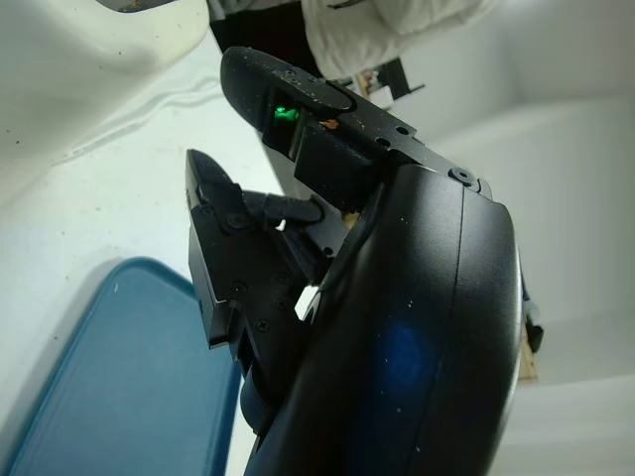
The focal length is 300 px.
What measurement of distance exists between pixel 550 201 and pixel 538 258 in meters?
0.532

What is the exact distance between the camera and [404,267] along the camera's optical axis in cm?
5.6

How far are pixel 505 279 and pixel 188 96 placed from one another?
438 mm

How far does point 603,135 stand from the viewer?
2449 millimetres

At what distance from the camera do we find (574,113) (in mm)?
2482

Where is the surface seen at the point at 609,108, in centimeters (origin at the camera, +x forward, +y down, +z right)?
(239.0, -103.3, 252.1)

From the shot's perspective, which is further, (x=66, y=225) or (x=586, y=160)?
(x=586, y=160)

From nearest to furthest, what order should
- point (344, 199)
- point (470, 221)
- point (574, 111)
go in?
point (470, 221) < point (344, 199) < point (574, 111)

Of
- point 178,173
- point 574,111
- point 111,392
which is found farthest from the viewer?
point 574,111

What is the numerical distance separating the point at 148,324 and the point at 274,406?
0.823ft

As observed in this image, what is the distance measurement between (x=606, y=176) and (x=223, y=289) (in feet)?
11.829

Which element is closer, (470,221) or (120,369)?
(470,221)

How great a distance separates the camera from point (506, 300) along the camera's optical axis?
0.189 feet

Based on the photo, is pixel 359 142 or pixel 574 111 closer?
pixel 359 142

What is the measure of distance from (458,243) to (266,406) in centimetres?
5.2

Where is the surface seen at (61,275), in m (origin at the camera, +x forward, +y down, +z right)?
(0.218, 0.031, -0.181)

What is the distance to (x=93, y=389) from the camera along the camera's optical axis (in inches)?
8.56

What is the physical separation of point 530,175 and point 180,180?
3.236 meters

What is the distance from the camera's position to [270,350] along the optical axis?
0.065 meters

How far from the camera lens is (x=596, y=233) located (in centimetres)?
261.5

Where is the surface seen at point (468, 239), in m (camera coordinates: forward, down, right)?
(0.063, 0.001, 0.034)

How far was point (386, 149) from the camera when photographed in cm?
7.9

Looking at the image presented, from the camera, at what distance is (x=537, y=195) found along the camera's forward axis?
2.701 metres
